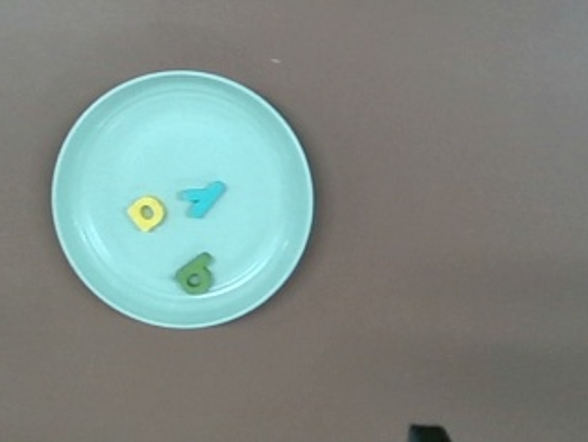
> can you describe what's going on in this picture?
a round pale aqua plate sits on a plain brownish surface, holding a few small letter- or number-shaped pieces in yellow, blue and green. the right side of the surface is mostly empty, and a bit of something dark pokes in at the bottom edge.
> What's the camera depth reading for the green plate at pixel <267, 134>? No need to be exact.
The distance between the camera and the green plate at pixel <267, 134> comes out to 0.54 m.
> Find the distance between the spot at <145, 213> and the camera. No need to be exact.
In camera coordinates, the spot at <145, 213> has a depth of 0.56 m.
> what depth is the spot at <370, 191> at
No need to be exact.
The picture puts the spot at <370, 191> at a depth of 0.57 m.
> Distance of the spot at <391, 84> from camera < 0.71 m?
Yep.
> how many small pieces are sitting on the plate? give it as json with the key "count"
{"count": 3}
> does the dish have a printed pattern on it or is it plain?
it's plain, with no printed pattern on it.
